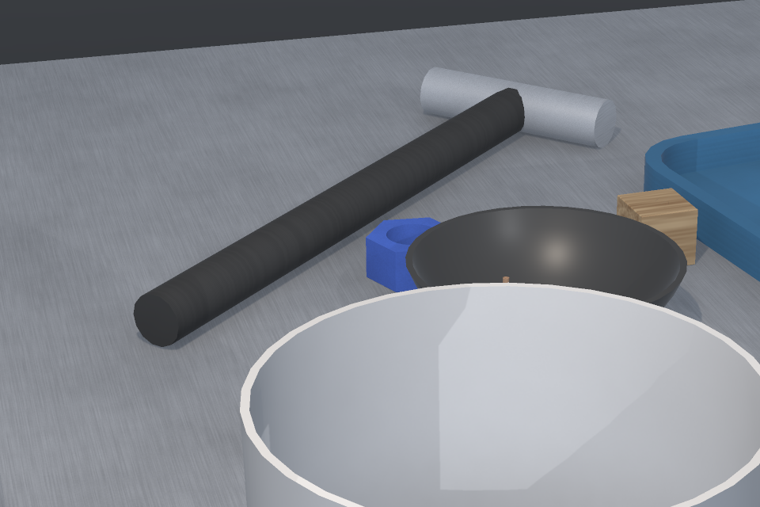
(1) Roughly how far is pixel <586, 219> from the hammer located at <373, 192> in the actual scene?
Solution: 11.9 centimeters
(2) Roughly how far is pixel <613, 247> from pixel <437, 315> in the actual scene?
Solution: 22.6 centimeters
(3) Roughly how far is pixel <595, 180> from pixel <733, 496> in the actual scene?
Solution: 48.9 centimeters
